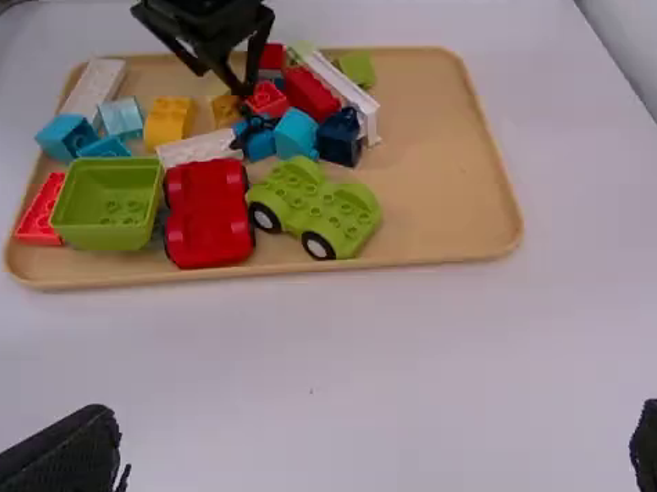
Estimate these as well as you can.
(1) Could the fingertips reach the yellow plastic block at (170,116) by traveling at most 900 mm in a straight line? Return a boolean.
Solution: True
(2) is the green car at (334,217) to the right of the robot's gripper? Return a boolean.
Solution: False
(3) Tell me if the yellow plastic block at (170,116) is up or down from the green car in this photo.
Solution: up
